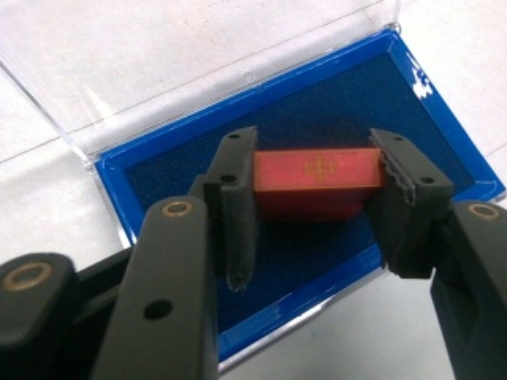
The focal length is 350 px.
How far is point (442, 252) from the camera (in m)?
0.078
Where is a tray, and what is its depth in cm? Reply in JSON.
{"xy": [458, 170], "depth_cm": 13.4}
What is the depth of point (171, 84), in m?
0.149
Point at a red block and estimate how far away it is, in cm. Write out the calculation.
Pixel: (317, 182)
Edge pixels: (254, 186), (380, 182)
Size in pixels = √((380 − 254)² + (186 − 182)²) = 126 px
True size ≈ 3.2 cm
Distance = focal length × true size / size in pixels = 350 × 3.2 / 126 = 8.9 cm
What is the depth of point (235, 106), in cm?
13.1
